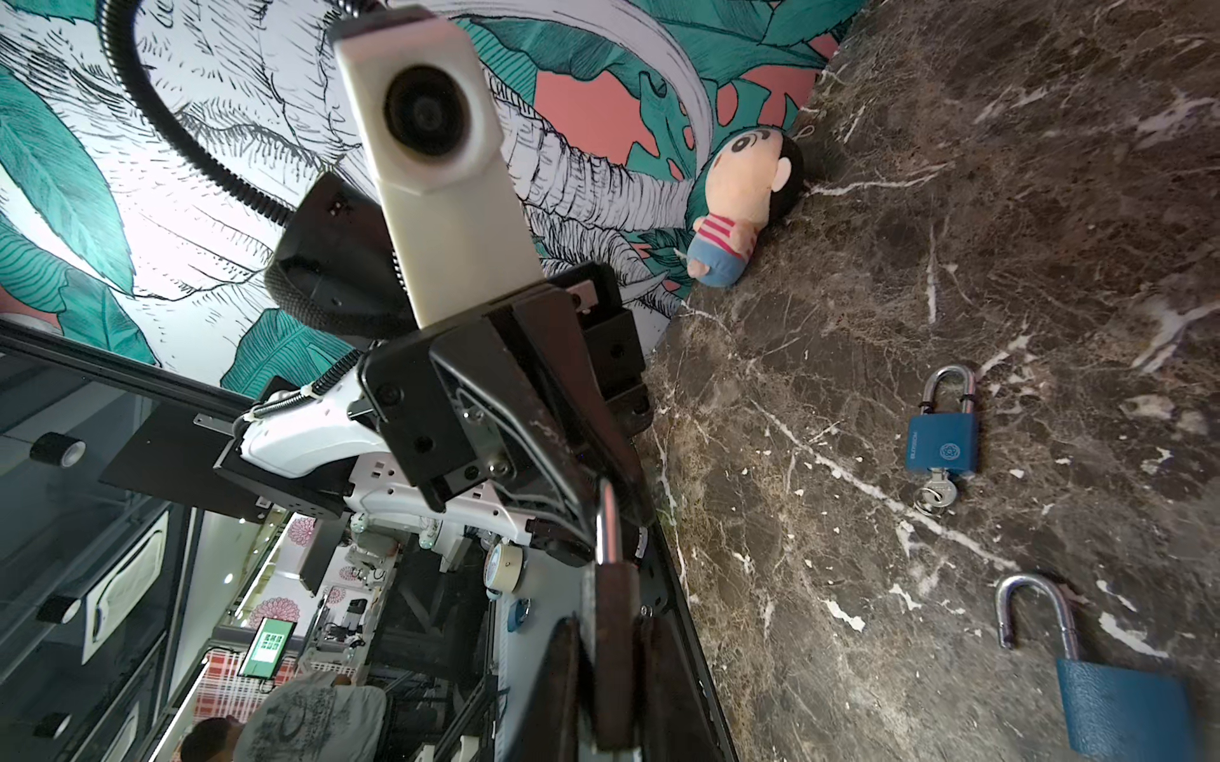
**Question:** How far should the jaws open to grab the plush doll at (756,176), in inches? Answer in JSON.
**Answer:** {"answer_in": 3.4}

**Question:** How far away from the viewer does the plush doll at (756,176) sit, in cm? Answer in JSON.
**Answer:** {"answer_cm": 47.5}

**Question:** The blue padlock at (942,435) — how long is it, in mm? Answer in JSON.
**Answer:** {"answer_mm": 73}

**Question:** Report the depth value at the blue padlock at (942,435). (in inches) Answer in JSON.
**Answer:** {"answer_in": 10.7}

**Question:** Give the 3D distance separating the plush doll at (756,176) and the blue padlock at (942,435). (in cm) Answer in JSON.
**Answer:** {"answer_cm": 32.6}

